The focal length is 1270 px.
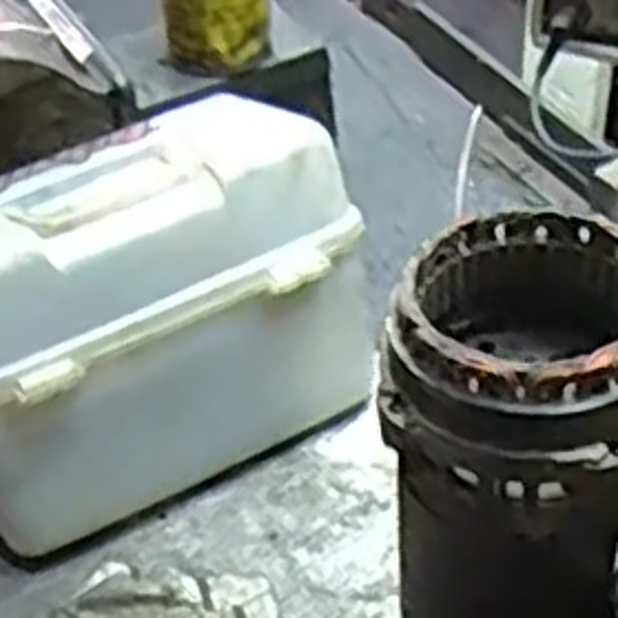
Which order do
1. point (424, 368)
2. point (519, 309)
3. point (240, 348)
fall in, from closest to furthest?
1. point (424, 368)
2. point (519, 309)
3. point (240, 348)

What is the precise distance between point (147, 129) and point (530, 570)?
1.260 ft

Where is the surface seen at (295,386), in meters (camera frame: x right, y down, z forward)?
(-0.008, 0.047, 0.773)

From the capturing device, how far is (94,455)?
2.354 ft

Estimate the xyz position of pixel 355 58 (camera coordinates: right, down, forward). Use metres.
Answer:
(0.043, -0.238, 1.231)

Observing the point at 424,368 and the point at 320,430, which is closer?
the point at 424,368

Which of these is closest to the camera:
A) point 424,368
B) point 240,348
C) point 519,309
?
point 424,368

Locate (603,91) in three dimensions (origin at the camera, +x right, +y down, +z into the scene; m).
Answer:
(0.258, -0.190, 1.153)

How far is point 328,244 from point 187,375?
11.5 cm

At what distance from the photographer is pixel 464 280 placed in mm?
620

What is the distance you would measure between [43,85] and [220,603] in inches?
13.97

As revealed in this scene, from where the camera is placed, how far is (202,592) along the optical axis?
2.381 feet

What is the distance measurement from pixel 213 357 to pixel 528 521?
0.238 metres

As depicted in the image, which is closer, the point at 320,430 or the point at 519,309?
the point at 519,309

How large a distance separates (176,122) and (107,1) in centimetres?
59.3

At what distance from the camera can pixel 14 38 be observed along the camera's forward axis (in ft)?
2.769

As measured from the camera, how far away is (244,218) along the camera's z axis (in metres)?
0.735

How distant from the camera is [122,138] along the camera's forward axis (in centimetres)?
80.2

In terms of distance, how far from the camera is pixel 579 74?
3.811 feet

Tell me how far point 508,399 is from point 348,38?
2.597 ft

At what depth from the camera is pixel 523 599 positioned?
60.6 cm

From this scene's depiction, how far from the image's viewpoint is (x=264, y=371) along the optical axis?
29.74 inches

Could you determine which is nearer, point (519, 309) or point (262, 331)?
point (519, 309)
